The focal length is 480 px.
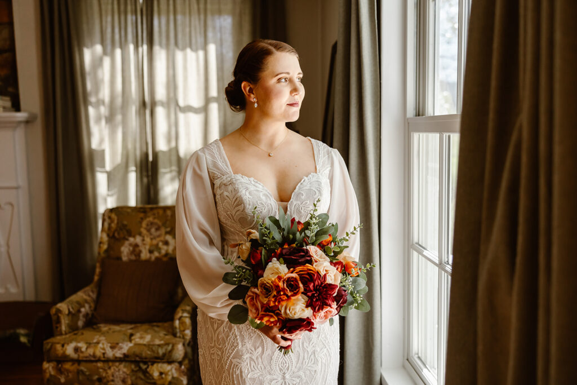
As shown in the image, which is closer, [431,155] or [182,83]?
[431,155]

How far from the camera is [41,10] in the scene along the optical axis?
3.66 meters

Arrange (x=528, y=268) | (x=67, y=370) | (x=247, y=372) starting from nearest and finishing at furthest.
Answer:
(x=528, y=268), (x=247, y=372), (x=67, y=370)

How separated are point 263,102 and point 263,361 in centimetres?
87

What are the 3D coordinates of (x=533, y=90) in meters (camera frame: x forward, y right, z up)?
(0.64, 0.32, 0.13)

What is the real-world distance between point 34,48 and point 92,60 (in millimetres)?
503

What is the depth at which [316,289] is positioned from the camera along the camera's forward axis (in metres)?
1.28

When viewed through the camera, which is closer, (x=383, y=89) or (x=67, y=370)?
(x=383, y=89)

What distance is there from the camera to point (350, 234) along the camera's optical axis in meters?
1.69

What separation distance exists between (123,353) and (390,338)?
1.50 m

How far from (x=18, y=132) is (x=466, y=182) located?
3.89 meters

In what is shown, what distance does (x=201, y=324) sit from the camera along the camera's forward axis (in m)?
1.75

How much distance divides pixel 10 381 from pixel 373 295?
103 inches

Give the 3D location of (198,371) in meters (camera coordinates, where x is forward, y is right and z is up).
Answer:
(2.95, -0.55, -1.09)

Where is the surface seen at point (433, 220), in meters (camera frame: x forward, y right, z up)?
(1.88, 0.56, -0.11)

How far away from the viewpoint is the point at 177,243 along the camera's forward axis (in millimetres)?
1674

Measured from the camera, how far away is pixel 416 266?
2.08 meters

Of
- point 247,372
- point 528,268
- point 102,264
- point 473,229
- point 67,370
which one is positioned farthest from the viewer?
point 102,264

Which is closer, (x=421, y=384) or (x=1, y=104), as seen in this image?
(x=421, y=384)

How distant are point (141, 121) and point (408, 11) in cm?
242

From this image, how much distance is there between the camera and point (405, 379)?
82.4 inches

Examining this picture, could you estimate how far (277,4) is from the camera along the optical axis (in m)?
3.69

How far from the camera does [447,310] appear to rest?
169cm
